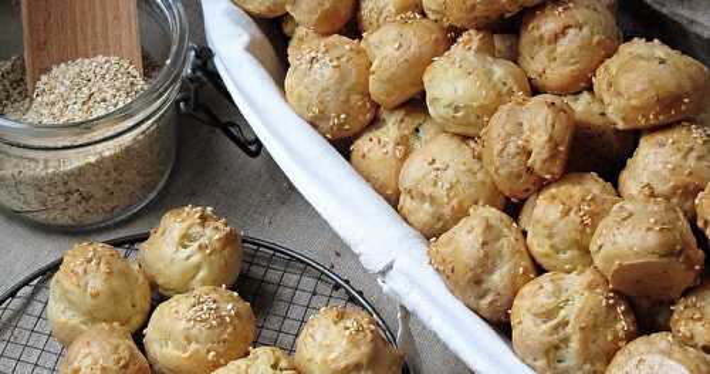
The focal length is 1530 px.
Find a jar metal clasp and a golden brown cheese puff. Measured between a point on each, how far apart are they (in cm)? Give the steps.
Jar metal clasp: at (205, 111), depth ~ 67.7 cm
Golden brown cheese puff: at (483, 262), depth ~ 54.5 cm
Difference across the image ~ 12.7 cm
Depth difference = 67.7 - 54.5 = 13.2 cm
Total distance = sqrt(difference across the image**2 + depth difference**2) = sqrt(12.7**2 + 13.2**2) = 18.3 cm
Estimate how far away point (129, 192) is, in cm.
70.5
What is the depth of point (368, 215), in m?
0.578
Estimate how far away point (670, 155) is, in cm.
53.3
